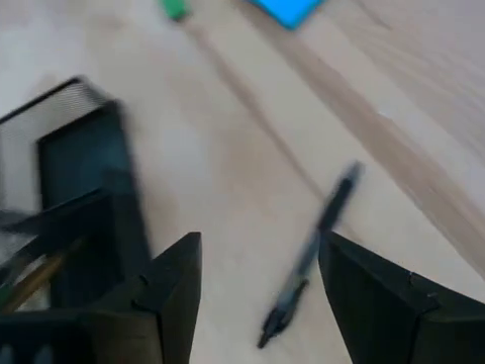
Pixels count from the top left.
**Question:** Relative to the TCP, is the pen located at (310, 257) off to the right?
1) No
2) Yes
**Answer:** 2

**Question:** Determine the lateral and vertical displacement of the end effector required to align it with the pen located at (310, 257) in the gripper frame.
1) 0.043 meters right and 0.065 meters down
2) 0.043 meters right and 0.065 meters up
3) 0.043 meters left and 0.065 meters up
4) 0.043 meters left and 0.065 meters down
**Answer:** 1

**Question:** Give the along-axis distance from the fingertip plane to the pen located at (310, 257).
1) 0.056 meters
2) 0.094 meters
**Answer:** 2

